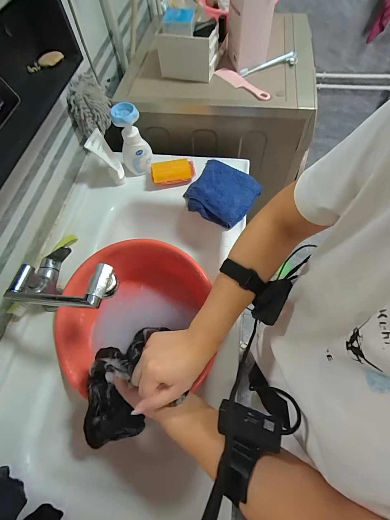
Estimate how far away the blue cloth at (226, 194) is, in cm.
71.1
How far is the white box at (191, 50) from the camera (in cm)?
73.7
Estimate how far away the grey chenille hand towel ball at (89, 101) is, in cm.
69.4
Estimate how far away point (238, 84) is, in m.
0.747
